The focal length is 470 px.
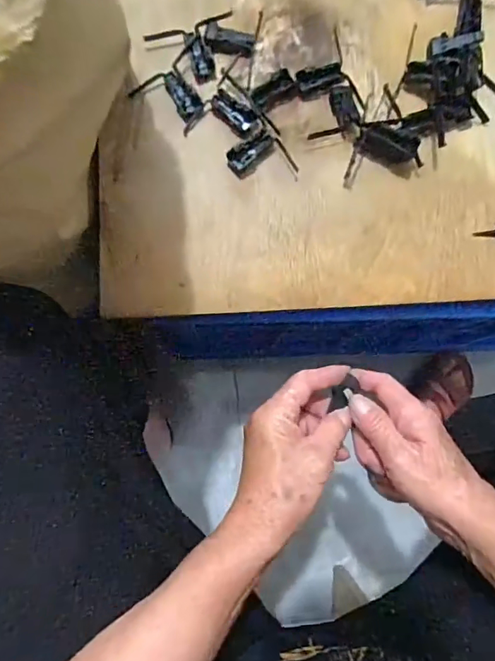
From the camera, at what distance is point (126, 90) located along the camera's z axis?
1.425ft

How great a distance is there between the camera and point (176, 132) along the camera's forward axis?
0.431 meters

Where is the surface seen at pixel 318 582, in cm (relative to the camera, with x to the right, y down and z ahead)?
(10.0, 35.5, 66.1)

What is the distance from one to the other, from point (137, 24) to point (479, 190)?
0.357 meters

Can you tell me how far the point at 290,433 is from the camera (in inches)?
12.46

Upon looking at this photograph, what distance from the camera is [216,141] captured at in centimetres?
43.0

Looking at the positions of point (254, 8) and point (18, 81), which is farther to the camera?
point (254, 8)

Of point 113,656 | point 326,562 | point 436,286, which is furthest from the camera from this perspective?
point 326,562

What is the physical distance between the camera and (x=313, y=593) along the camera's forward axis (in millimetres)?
656

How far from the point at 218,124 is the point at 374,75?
0.159m

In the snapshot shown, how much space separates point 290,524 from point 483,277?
0.282 metres

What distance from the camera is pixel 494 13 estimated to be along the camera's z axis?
45.6 centimetres

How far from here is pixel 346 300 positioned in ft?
1.374

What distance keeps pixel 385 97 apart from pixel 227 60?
0.498 feet

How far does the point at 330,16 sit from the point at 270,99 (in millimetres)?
110

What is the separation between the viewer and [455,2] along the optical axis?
1.497 ft

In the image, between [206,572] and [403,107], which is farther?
[403,107]

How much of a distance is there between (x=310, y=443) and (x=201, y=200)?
0.236m

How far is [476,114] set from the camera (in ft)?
1.446

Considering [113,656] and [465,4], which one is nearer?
[113,656]

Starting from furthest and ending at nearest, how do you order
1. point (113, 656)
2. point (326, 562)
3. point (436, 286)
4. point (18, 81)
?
1. point (326, 562)
2. point (436, 286)
3. point (18, 81)
4. point (113, 656)

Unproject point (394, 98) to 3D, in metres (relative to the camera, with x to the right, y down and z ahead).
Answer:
(0.138, -0.218, 0.441)

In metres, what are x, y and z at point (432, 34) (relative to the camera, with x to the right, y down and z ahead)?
(0.179, -0.287, 0.455)
